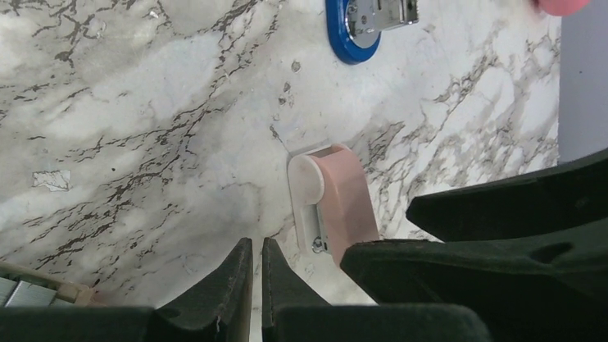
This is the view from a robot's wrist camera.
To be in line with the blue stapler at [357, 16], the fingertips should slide 5.1 centimetres to the right.
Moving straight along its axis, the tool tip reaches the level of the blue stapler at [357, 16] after 11.2 centimetres.
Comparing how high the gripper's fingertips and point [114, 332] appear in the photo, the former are higher.
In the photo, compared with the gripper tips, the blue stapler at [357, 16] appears higher.
